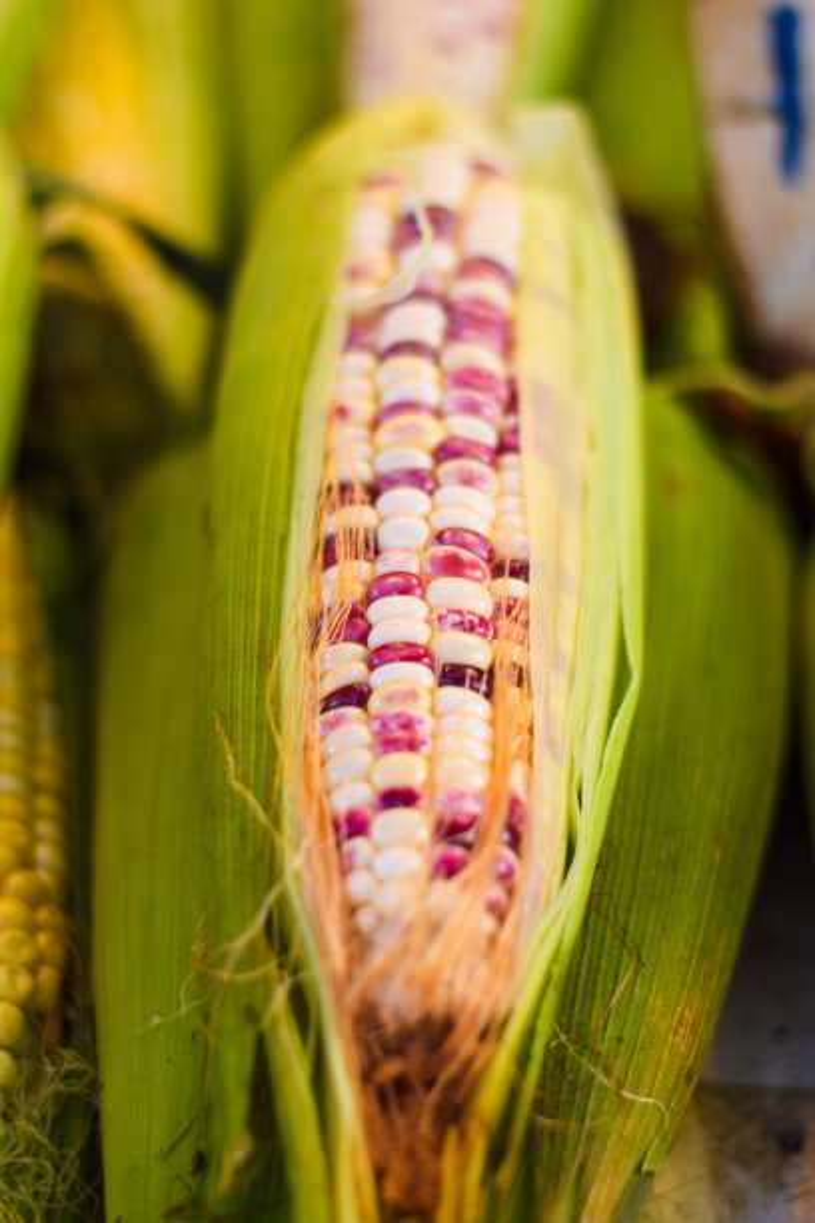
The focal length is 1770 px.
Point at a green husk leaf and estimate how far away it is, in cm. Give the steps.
Location: (154, 858)
Edges: (154, 474), (154, 1218)
Apparent size = 1218 − 474 = 744 px
Actual size ≈ 13.0 cm
Depth = focal length × actual size ÷ apparent size = 1770 × 13.0 ÷ 744 = 30.9 cm
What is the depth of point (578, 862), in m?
0.275
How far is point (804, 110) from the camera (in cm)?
39.1
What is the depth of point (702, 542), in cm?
36.2
